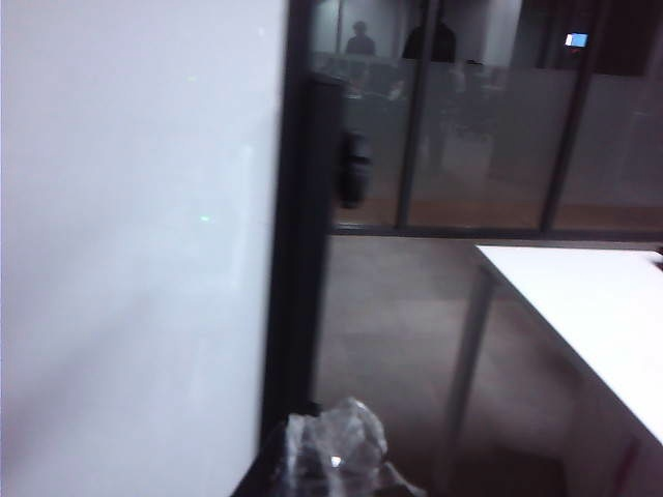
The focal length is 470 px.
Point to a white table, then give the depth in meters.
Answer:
[580,311], 0.890 meters

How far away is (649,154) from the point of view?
10.324ft

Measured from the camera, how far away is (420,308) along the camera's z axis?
2.358 meters

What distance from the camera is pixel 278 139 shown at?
11.14 inches

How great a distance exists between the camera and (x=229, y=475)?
0.374 metres

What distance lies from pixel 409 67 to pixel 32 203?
2.856 m

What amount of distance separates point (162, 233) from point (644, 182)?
145.06 inches

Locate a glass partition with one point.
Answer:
(466, 124)

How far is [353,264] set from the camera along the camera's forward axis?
277.9cm

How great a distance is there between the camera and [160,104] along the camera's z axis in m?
0.264

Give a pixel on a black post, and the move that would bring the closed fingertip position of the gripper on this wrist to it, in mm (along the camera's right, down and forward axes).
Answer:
(300, 238), offset (-14, -42, 197)

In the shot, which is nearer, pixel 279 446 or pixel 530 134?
pixel 279 446

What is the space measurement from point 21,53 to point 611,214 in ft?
12.087

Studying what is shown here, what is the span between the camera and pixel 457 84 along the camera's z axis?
9.566 feet

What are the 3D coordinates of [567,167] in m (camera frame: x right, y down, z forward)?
(1.527, -0.531, 3.147)

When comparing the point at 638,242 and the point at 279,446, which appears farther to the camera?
the point at 638,242

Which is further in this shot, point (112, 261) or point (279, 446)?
point (112, 261)

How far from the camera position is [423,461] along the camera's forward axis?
4.814 feet

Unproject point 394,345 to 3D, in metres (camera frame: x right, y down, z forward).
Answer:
(0.245, 0.425, 2.037)

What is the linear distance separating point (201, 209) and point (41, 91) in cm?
10.2
